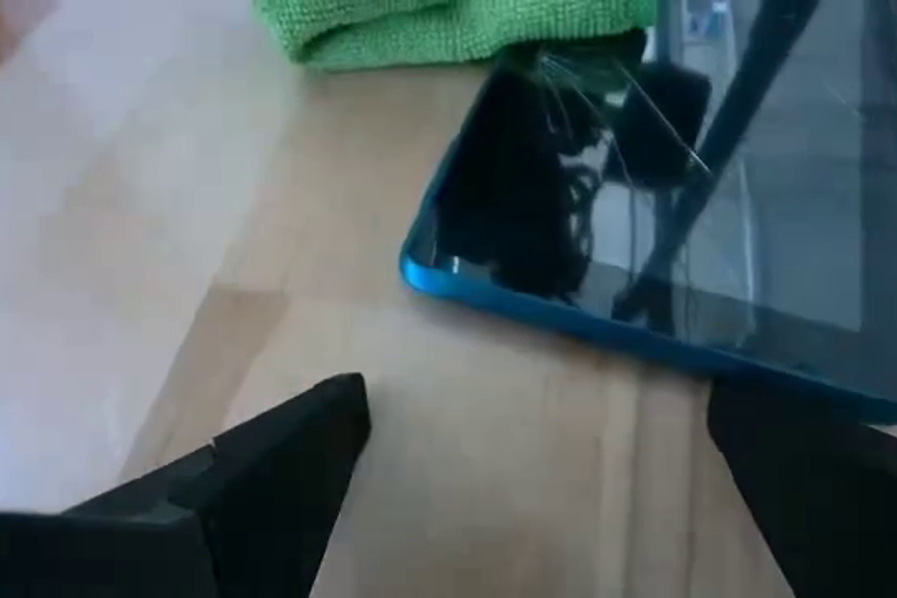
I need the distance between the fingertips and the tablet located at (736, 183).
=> around 6.7 centimetres
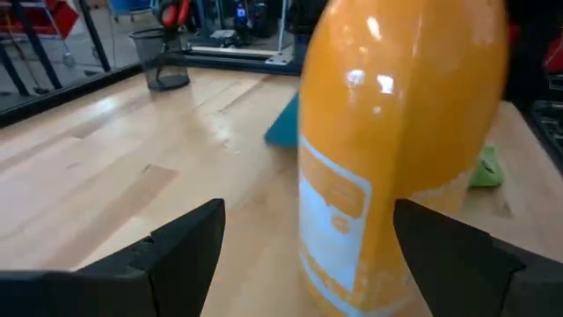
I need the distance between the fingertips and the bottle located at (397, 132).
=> around 4.3 centimetres
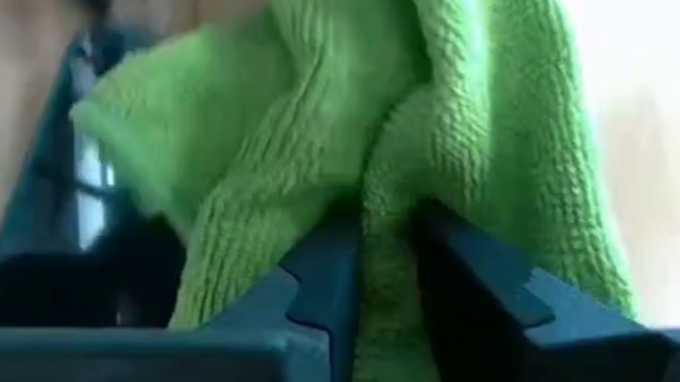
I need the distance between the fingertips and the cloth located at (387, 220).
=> around 1.3 centimetres
